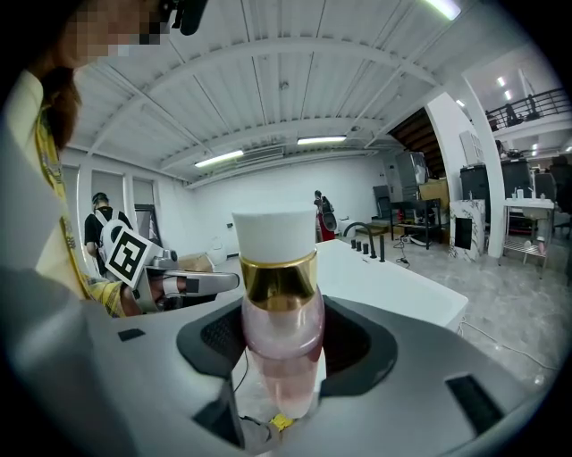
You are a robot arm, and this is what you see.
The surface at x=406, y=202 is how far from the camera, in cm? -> 201.5 cm
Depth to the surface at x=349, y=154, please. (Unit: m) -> 3.627 m
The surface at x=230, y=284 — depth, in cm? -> 18.9 cm
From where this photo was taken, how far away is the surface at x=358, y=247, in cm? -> 109.3 cm
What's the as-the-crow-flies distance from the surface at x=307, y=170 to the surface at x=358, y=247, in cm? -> 353.2 cm
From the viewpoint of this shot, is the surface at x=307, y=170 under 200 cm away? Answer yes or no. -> No
